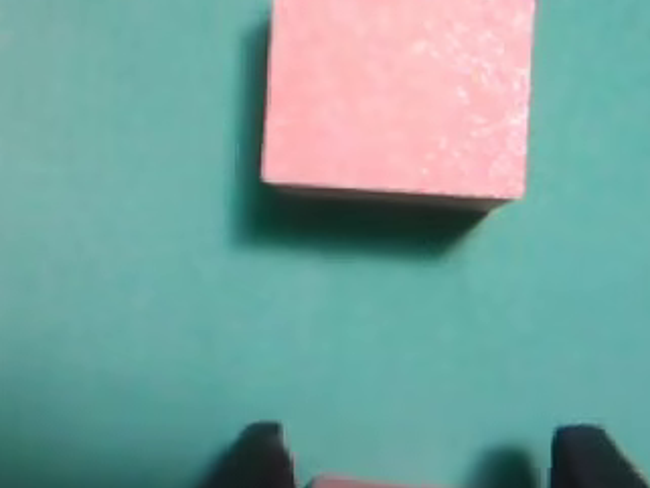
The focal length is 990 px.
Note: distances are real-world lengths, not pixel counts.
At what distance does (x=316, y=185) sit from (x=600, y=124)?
0.052m

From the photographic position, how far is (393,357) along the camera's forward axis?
0.471ft

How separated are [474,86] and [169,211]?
2.08 inches

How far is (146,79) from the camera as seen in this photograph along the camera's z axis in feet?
0.480

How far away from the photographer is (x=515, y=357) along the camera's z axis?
14.3 cm

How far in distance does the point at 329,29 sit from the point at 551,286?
2.12 inches

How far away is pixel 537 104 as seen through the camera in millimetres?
145

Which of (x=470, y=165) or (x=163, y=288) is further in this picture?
(x=163, y=288)

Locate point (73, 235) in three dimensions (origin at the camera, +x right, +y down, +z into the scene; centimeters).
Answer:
(-3.6, -0.1, 14.7)

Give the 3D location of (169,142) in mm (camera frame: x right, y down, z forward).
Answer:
(-22, -15, 146)

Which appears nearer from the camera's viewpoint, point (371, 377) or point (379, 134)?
point (379, 134)

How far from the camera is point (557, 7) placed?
0.145 meters

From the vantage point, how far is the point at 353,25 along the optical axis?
114 millimetres

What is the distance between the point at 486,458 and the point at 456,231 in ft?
0.108

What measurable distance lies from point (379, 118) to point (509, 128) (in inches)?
0.60

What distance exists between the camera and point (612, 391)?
143 millimetres

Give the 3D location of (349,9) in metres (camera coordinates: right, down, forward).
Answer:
(0.003, -0.027, 0.114)

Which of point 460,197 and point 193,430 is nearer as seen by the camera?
point 460,197

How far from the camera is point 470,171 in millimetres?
115

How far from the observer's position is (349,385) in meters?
0.144
